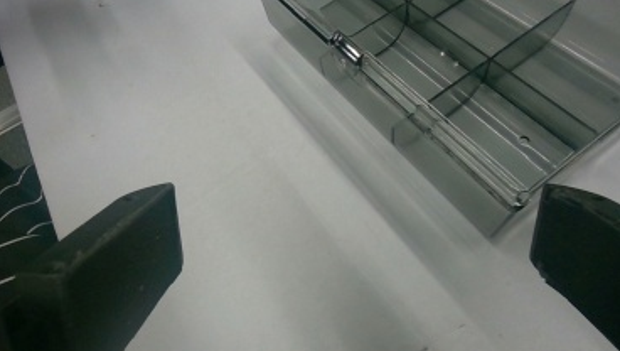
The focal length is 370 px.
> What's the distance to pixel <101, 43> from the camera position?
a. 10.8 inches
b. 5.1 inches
a
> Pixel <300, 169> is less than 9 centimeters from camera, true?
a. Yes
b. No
b
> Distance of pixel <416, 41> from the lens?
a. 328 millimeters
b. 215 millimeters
b
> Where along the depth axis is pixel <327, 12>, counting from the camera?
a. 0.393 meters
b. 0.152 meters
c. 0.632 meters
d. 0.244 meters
d
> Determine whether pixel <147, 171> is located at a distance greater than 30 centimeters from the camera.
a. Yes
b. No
b
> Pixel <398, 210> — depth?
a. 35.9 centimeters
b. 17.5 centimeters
b
